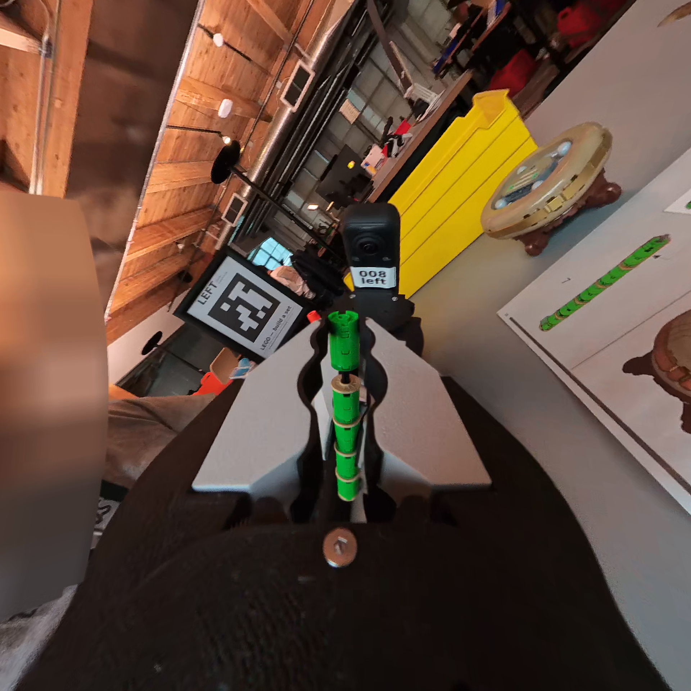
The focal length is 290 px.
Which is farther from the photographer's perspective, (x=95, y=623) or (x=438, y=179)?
(x=438, y=179)

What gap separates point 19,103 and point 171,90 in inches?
49.15

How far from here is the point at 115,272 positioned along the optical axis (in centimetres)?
332.3

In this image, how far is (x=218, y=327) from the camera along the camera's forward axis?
833 millimetres

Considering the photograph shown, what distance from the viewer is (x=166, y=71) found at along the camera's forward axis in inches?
86.99

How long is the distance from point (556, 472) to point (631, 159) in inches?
10.61

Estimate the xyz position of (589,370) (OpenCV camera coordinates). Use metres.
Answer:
(0.140, 0.014, 0.166)

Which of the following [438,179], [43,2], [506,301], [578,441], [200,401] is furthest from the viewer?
[43,2]

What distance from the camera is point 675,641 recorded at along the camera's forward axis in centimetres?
9.5

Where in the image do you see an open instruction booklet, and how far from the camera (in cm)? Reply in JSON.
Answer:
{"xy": [598, 336], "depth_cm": 17.5}

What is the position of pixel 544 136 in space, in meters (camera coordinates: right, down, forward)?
(0.278, -0.291, 0.405)

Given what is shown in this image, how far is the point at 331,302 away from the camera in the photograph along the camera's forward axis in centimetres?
354.0

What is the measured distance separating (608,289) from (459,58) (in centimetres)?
682.7

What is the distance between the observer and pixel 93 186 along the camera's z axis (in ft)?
8.98

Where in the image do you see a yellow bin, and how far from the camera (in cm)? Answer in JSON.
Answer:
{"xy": [460, 179], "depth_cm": 34.5}

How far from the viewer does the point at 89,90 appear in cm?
229.6

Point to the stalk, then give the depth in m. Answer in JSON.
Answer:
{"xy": [346, 430], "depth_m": 0.176}

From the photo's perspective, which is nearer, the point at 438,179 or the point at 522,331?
the point at 522,331

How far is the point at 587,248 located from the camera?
223 millimetres

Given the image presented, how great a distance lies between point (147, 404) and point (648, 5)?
0.86 m
